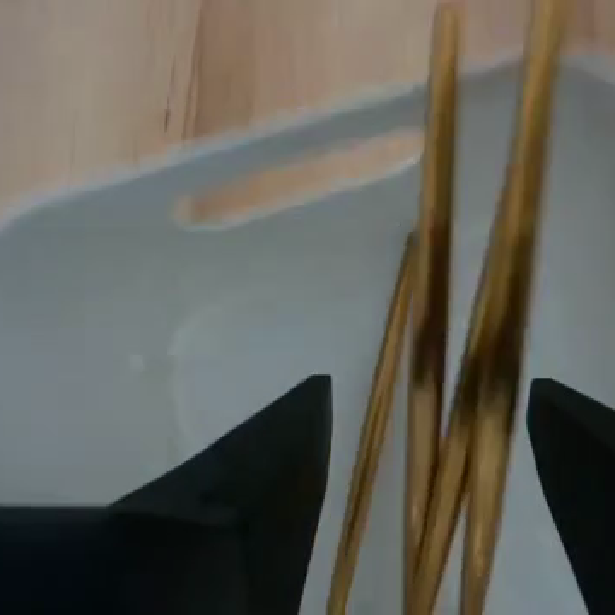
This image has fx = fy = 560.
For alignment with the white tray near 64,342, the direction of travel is left.
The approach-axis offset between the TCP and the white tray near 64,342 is 6 cm.
